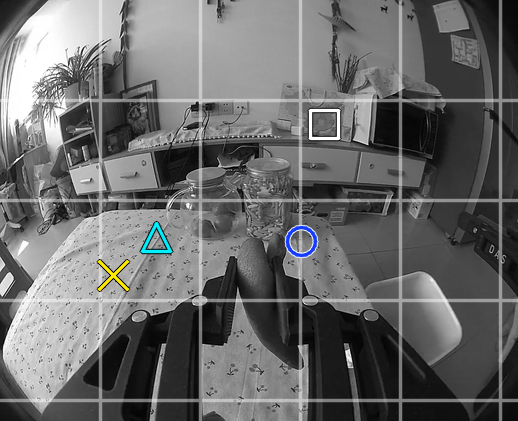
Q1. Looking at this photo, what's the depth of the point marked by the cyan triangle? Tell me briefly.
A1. Its depth is about 413 mm.

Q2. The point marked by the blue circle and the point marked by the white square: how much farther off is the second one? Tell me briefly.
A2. My estimate is 563 mm.

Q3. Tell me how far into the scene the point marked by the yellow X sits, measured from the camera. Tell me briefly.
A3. About 311 mm.

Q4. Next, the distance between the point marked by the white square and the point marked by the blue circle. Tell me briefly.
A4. Somewhere around 830 mm.

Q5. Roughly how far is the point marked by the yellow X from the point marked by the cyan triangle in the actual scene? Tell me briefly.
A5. It comes to 136 mm.

